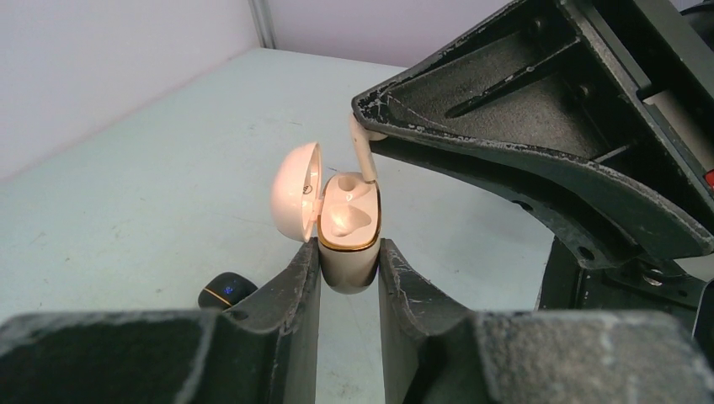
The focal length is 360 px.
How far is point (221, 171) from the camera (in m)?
0.50
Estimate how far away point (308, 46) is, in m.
0.82
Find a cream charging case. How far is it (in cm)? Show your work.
Location: (345, 209)
Edges: (284, 159), (375, 259)
Span in the image = √((375 - 284)² + (259 - 159)²) = 135 px
Real span ≈ 4.7 cm
Distance from the camera = focal length · real span / span in the image = 360 · 4.7 / 135 = 12.5 cm
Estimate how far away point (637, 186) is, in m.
0.11
